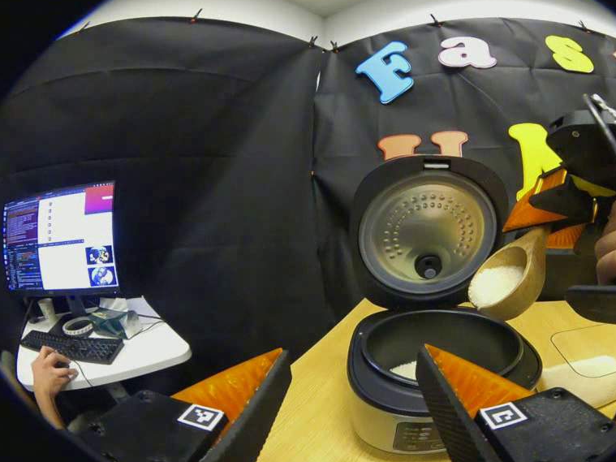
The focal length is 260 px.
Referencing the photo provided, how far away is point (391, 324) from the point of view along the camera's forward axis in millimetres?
318

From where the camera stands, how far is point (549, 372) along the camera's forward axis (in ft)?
0.63

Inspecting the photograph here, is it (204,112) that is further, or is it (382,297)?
(204,112)

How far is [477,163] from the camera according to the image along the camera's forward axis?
0.24 meters

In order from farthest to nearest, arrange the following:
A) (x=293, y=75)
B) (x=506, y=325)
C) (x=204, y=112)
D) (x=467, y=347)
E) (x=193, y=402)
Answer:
1. (x=293, y=75)
2. (x=204, y=112)
3. (x=467, y=347)
4. (x=506, y=325)
5. (x=193, y=402)

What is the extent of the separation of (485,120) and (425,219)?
613 millimetres

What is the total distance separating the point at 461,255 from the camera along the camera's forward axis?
0.32 meters

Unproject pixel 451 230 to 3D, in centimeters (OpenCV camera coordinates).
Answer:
(19.5, -0.3, 31.3)

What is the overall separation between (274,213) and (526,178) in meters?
0.84

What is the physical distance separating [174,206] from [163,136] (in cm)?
26.0

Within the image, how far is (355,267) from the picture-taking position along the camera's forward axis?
0.36 metres

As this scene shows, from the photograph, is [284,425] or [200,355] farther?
[200,355]

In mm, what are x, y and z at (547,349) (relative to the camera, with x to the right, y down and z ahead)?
(457, 267, 286)

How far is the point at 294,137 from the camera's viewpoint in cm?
94.8

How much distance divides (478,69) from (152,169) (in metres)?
1.12

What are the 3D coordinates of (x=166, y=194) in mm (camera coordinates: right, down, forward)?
(-446, -131, 713)

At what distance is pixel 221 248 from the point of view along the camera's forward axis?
0.82 metres

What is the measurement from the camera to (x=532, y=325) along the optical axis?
1.315 ft

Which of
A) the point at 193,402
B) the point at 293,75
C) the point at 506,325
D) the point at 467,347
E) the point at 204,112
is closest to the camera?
the point at 193,402

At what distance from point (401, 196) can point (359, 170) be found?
604mm

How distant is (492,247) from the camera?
0.971 feet

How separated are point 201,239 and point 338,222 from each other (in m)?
0.49

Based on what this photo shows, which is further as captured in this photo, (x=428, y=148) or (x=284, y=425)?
(x=428, y=148)
